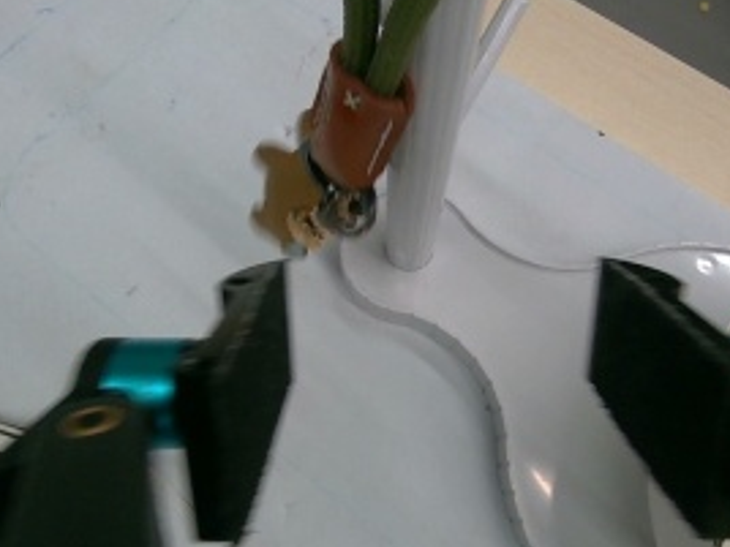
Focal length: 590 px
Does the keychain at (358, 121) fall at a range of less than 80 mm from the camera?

no

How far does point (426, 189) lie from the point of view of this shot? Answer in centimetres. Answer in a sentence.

Point (426, 189) is at a depth of 19.2 cm.

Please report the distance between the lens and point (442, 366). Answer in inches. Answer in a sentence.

The distance from the camera to point (442, 366) is 9.5 in.

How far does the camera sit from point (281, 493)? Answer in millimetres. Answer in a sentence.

The distance between the lens and point (281, 493) is 224 mm.

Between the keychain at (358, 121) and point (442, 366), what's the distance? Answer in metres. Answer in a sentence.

The Euclidean distance from the keychain at (358, 121) to point (442, 366) measures 0.134 m.

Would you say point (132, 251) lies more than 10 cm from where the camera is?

yes

